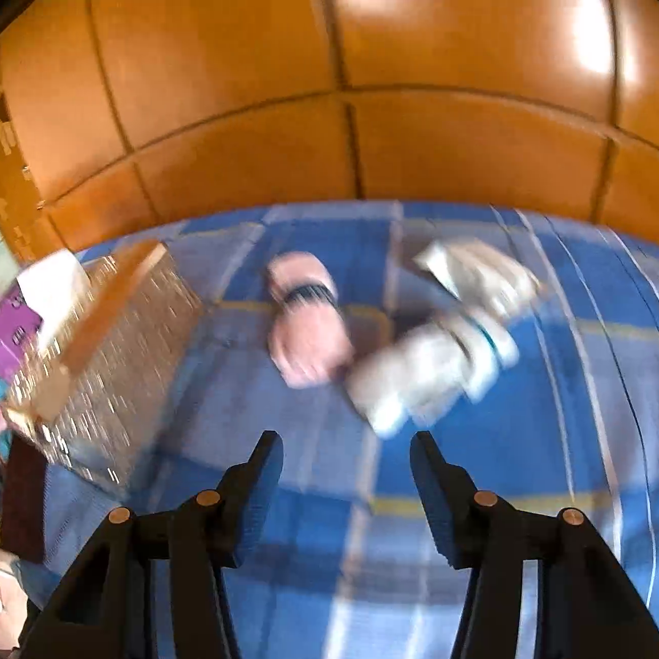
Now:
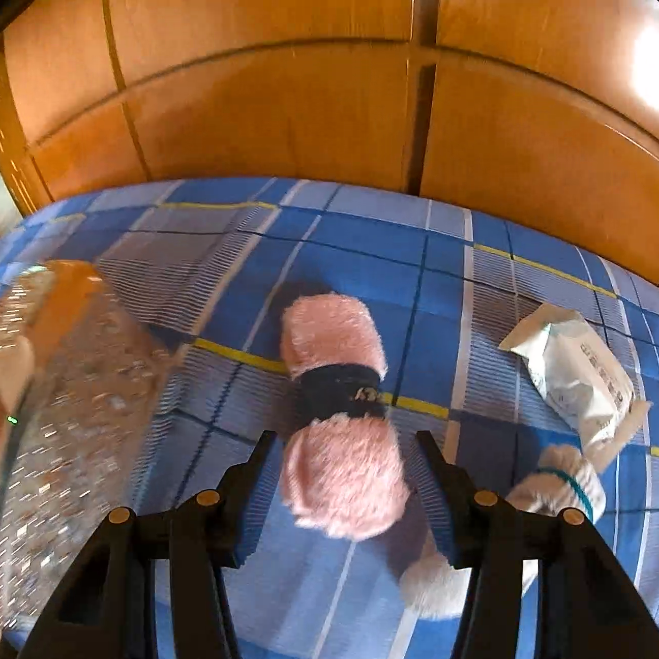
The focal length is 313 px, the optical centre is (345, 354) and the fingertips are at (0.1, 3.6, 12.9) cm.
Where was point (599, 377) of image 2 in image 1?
[487, 266]
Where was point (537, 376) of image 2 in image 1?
[445, 281]
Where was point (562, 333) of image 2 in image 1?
[451, 246]
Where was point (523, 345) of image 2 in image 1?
[424, 259]
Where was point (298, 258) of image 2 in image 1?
[279, 251]
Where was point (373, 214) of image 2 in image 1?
[329, 218]
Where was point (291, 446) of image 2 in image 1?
[278, 336]
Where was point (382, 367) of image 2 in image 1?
[334, 292]
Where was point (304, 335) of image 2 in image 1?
[283, 279]
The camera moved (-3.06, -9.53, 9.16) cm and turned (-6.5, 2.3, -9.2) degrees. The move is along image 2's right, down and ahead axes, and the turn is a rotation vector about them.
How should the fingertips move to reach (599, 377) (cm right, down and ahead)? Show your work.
Same point in image 1: (487, 266)
Lens distortion: too large to triangulate
Depth by eye ≈ 14.3 cm
Right of the camera ≈ 15.5 cm
Down from the camera ≈ 1.4 cm
Offset = (right, down, depth) - fingertips = (15.5, 1.4, 14.3) - (0.1, 3.6, 12.9) = (15.4, -2.2, 1.4) cm
Would closing now pinch that exact spot? no
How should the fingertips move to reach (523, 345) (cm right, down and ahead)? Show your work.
Same point in image 1: (424, 259)
Lens distortion: noticeable, but triangulation still works here
With the camera's turn undone = (424, 259) rotated by (6.5, -2.3, 9.2) degrees = (431, 234)
Disparity in y = 234 - 345 = -111 px
Pixels from centre = 234 - 354 = -120 px
Depth = (focal length × move down - pixels from centre × move ahead) / disparity = (313 × (-9.53) - (-120) × 9.16) / (-111) = (-2982.89 - (-1099.2)) / (-111) = -1883.69 / (-111) = 17.0 cm
Right of the camera ≈ 11.0 cm
Down from the camera ≈ -0.6 cm
Offset = (right, down, depth) - fingertips = (11.0, -0.6, 17.0) - (0.1, 3.6, 12.9) = (10.9, -4.2, 4.1) cm
Would closing now pinch that exact spot? no
